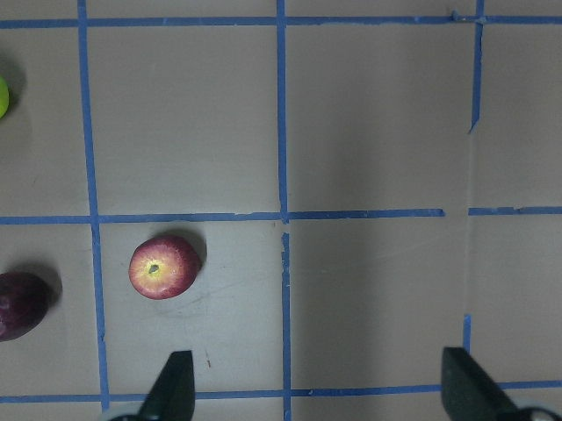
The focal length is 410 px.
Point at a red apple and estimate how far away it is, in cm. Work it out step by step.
Position in the image: (164, 266)
Opposite edges: (133, 287), (192, 248)
Span in the image = sqrt((192 - 133)^2 + (287 - 248)^2) = 71 px
Real span: about 7.9 cm
Distance = focal length * real span / span in the image = 410 * 7.9 / 71 = 45.6 cm
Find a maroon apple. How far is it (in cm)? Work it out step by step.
Position in the image: (19, 303)
Opposite edges: (27, 272), (27, 332)
Span in the image = 332 - 272 = 60 px
Real span: about 7.2 cm
Distance = focal length * real span / span in the image = 410 * 7.2 / 60 = 49.2 cm
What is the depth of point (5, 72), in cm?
48.9
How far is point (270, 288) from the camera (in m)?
0.526
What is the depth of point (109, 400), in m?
0.536
